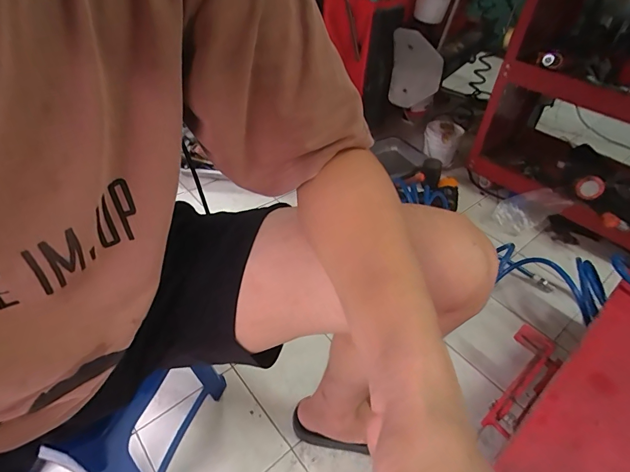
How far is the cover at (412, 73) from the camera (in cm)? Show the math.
Edges: (414, 29), (406, 108)
True size ≈ 25.3 cm
Size in pixels = √((414 − 406)² + (108 − 29)²) = 79 px
Focal length ≈ 380 px
Depth = focal length × true size / size in pixels = 380 × 25.3 / 79 = 121.7 cm
